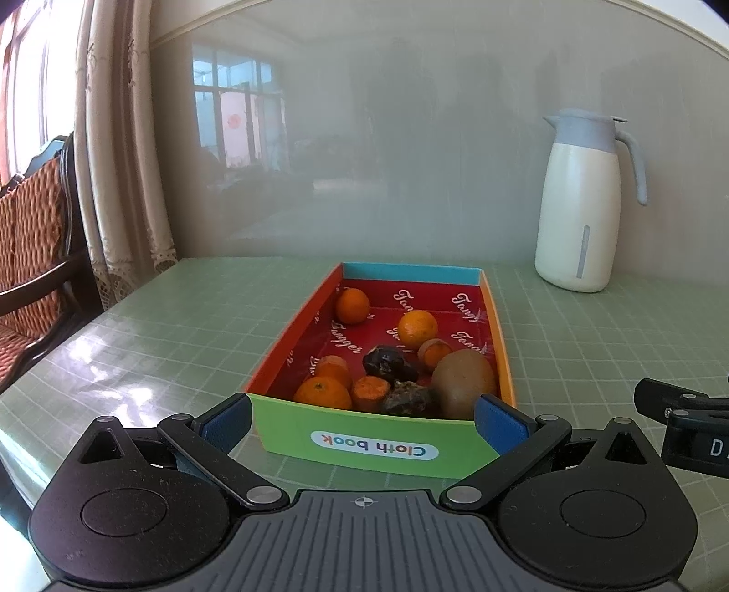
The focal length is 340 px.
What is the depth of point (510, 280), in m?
0.47
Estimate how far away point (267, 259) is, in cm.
59.5
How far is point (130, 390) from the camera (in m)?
0.28
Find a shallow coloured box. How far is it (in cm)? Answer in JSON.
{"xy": [373, 449], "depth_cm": 19.2}
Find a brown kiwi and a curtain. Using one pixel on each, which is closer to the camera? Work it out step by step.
Brown kiwi: at (462, 383), depth ≈ 22.0 cm
Curtain: at (123, 150), depth ≈ 51.5 cm
Compare the depths: 22.0 < 51.5
Closer: brown kiwi
